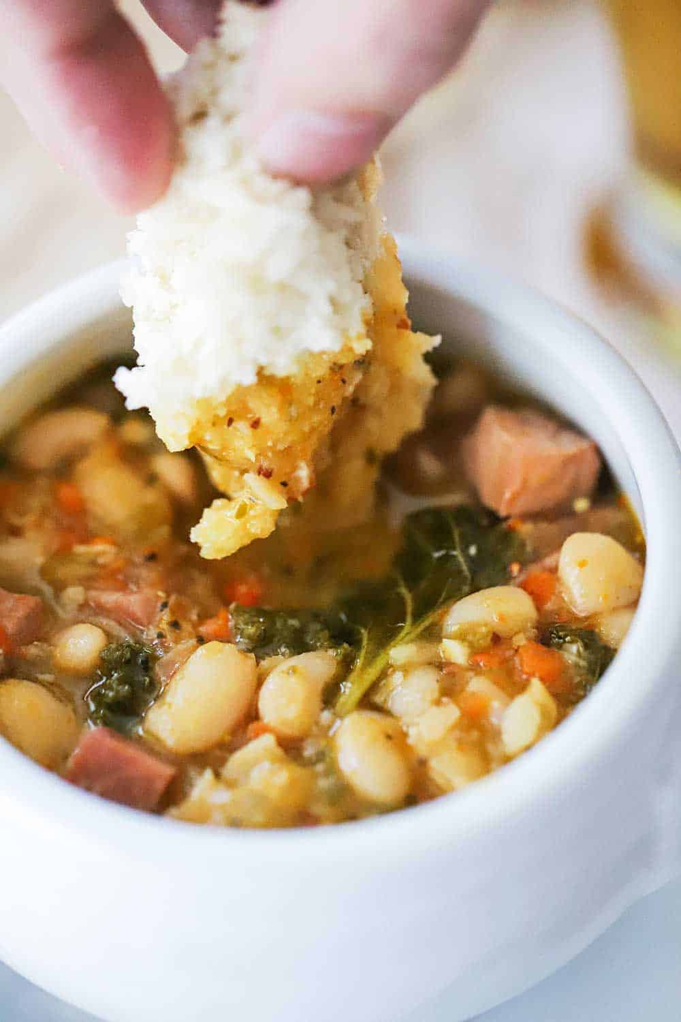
Would you say the diced ham at (528,461) is wider than 3.9 cm? nope
Would you say the white bean at (204,698) is wider than 3 cm? nope
How long is the white bean at (204,698) in reality? Reply in plain English. 1.6 cm or so.
